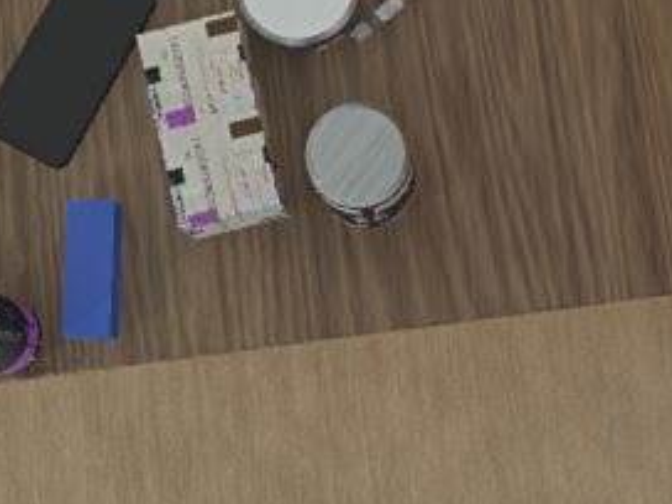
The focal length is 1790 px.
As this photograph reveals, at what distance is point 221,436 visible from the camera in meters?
2.010

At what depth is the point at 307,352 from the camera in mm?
2013

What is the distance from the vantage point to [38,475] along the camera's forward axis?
201.9 cm

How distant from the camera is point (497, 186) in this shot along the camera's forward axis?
1222 millimetres

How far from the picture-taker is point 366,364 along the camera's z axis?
2007mm

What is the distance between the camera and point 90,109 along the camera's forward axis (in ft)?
4.056

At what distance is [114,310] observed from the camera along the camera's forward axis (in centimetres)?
121.4

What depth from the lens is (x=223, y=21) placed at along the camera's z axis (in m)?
1.170

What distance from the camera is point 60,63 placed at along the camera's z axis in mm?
1241
